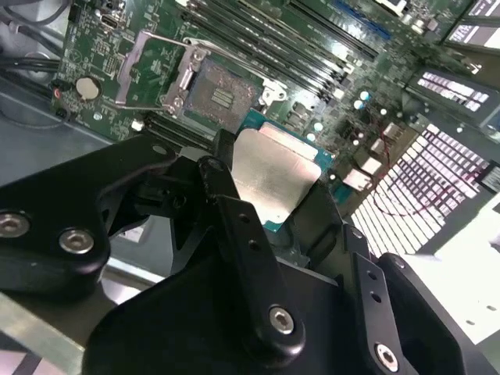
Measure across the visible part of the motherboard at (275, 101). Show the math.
Actual span ~ 33.9 cm
Opposite edges: (53, 101), (409, 101)
Apparent span = 409 - 53 = 356 px
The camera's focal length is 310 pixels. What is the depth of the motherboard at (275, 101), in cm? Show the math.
Depth = focal length * actual span / apparent span = 310 * 33.9 / 356 = 29.5 cm
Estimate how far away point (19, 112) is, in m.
0.276
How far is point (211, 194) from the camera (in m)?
0.094
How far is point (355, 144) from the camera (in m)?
0.299
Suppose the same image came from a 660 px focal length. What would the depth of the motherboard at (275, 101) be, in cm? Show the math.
Depth = focal length * actual span / apparent span = 660 * 33.9 / 356 = 62.8 cm
